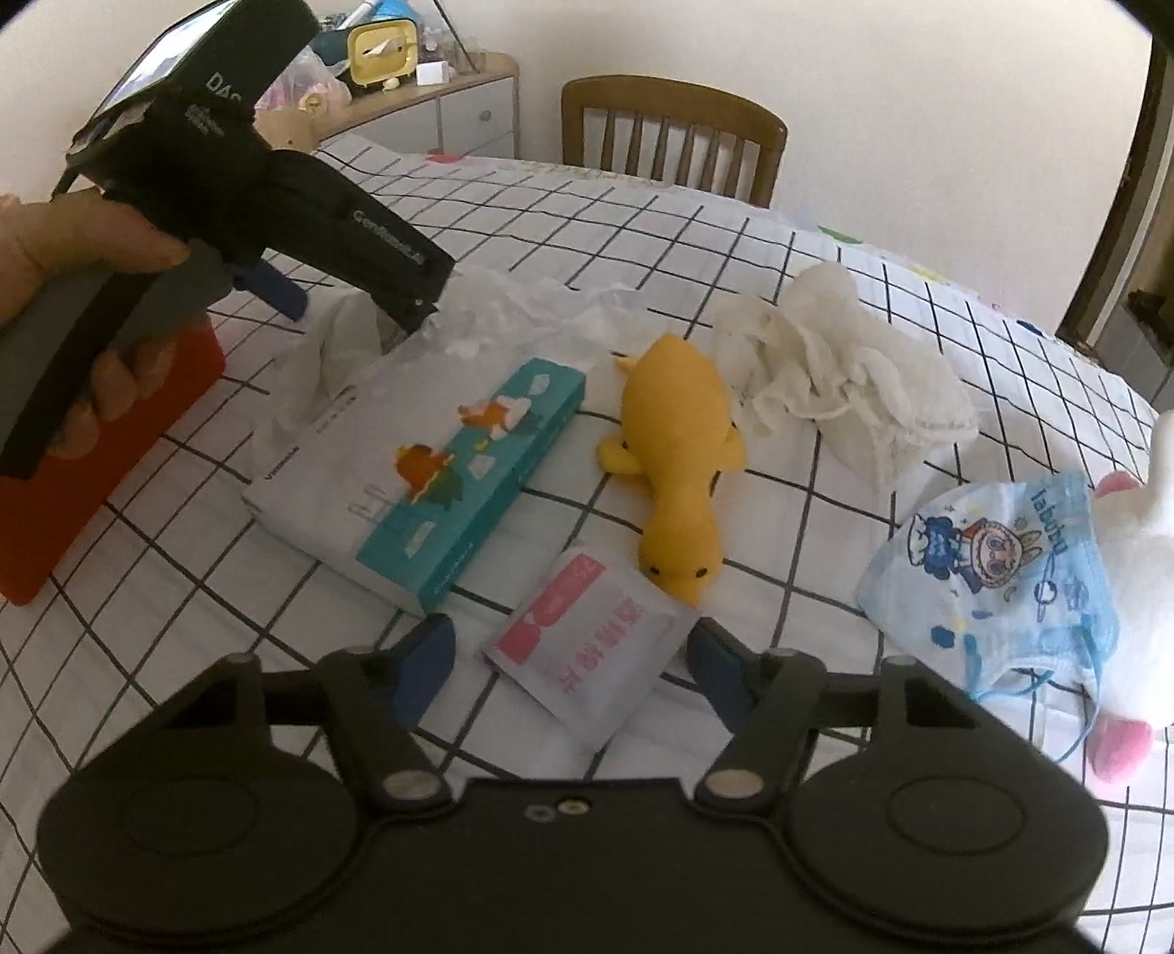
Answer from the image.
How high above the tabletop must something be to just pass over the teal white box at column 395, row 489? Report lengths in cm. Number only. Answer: 2.2
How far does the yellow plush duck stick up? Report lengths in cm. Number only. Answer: 3.6
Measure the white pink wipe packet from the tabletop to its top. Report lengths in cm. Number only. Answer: 1.7
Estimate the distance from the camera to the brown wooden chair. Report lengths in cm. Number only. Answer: 77.1
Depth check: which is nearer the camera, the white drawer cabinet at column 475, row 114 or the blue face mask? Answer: blue face mask
